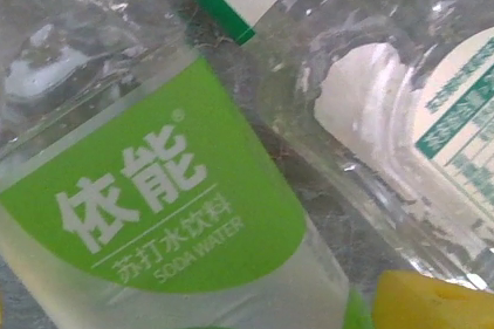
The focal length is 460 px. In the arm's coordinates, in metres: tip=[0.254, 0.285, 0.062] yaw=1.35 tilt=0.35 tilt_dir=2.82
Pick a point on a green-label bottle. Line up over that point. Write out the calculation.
Green-label bottle: at (157, 194)
Spot straight below the gripper: (186, 292)
Gap right in the image ≈ -0.006 m
Gap up in the image ≈ 0.023 m
Image right, in the arm's axes = (cos(yaw), sin(yaw)) = (cos(1.35), sin(1.35)) = (0.219, 0.976)
Image up, in the arm's axes = (-sin(yaw), cos(yaw)) = (-0.976, 0.219)
Move = gap right × image right + gap up × image up = -0.006 × (0.219, 0.976) + 0.023 × (-0.976, 0.219) = (-0.024, -0.001) m
Goal = tip + move = (0.254, 0.285) + (-0.024, -0.001) = (0.230, 0.284) m
Length of the move = √((-0.024)² + (-0.001)²) = 0.024 m
Lined up before moving (within 0.02 m)? 0.024 ≥ 0.02, so no
